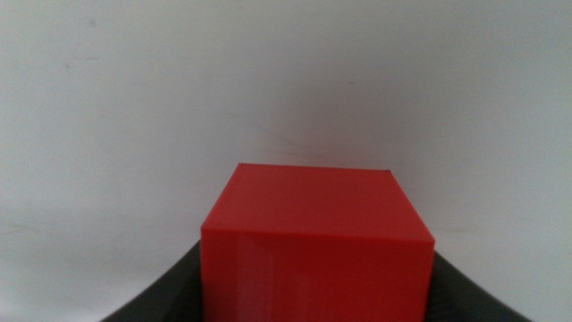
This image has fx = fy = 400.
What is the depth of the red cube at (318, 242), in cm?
9.5
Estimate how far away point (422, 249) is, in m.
0.10
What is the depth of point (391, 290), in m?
0.10
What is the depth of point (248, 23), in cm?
14.9
